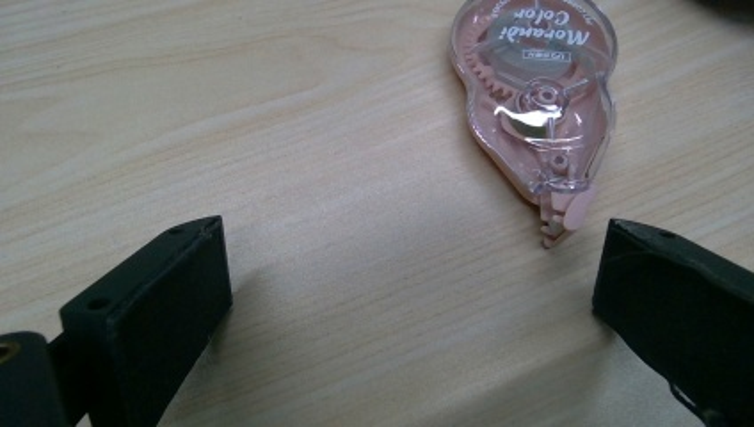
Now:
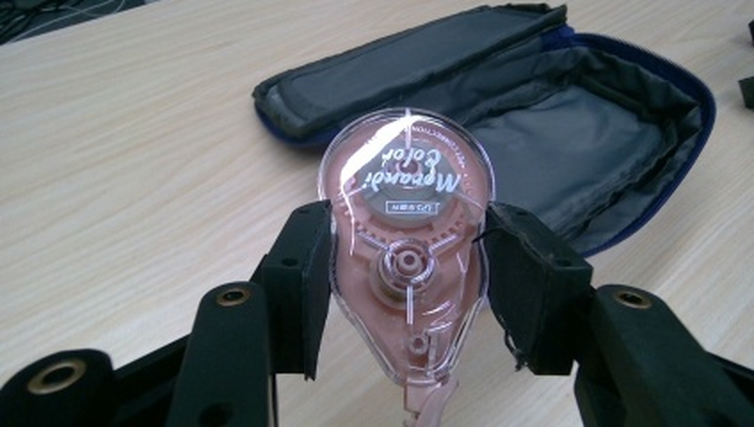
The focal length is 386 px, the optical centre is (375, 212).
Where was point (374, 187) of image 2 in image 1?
moved
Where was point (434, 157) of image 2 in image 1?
moved
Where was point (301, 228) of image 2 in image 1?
on the gripper
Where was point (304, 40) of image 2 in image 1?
out of view
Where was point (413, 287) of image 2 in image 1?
moved
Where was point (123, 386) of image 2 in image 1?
on the gripper
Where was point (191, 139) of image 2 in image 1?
out of view
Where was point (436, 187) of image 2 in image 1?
moved
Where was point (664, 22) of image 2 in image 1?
out of view
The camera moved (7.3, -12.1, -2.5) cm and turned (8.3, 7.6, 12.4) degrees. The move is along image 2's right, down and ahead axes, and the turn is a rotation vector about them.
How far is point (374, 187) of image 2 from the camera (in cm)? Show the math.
Match in image 1: it moved, so can't triangulate
Depth ≈ 9.7 cm
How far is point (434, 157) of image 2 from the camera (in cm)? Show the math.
Match in image 1: it moved, so can't triangulate
Depth ≈ 9.8 cm
